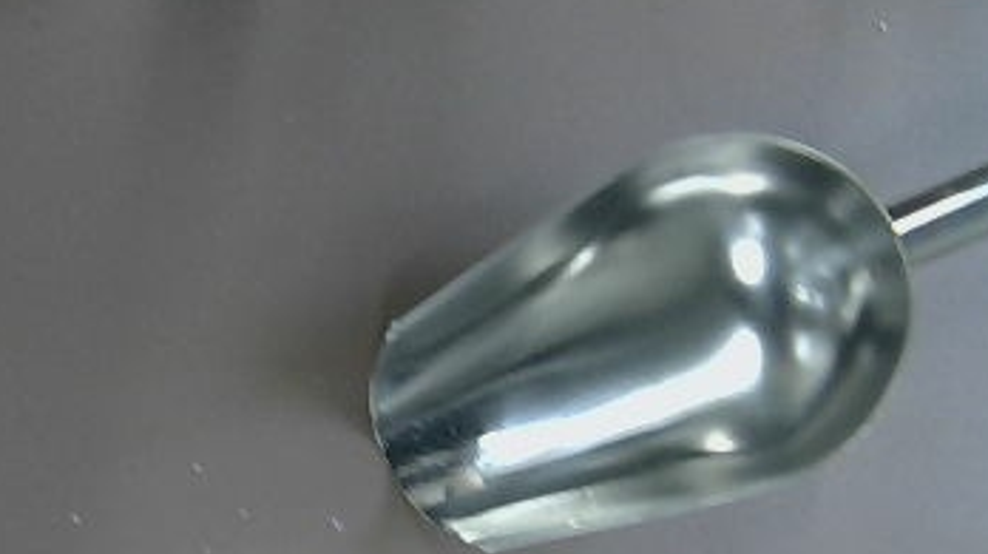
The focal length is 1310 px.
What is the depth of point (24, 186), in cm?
37.9
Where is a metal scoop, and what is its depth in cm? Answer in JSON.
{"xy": [671, 348], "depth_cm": 36.6}
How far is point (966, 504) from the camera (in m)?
0.403
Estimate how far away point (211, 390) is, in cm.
38.3
